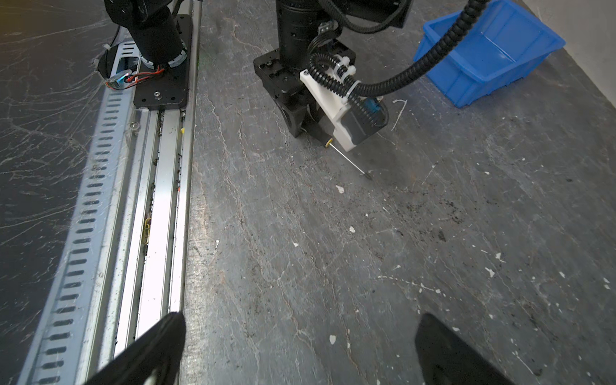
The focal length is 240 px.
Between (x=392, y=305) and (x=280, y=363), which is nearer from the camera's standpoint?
(x=280, y=363)

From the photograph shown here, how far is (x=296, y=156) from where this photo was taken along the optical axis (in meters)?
0.33

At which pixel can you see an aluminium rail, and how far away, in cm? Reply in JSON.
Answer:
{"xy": [152, 194], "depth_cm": 30.1}

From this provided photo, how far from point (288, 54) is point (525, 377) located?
0.39m

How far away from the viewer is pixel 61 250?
260mm

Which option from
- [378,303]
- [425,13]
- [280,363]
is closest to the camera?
[280,363]

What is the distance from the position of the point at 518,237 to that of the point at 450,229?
8.6 cm

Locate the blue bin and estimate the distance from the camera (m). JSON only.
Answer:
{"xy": [491, 51], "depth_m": 0.444}

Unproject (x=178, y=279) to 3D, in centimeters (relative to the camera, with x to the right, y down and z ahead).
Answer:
(-14.1, 8.8, 26.0)

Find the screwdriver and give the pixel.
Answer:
(347, 157)

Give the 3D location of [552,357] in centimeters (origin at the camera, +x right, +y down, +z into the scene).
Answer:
(25.4, 15.9, 25.7)

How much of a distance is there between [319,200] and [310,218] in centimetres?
2.6

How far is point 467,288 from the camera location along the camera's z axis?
0.28 metres

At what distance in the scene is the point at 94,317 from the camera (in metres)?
0.24

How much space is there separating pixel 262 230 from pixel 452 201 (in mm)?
250

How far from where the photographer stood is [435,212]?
31.3 cm

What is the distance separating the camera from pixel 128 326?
239 mm

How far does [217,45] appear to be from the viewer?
1.339 ft

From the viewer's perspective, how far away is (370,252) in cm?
28.6

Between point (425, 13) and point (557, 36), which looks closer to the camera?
point (557, 36)
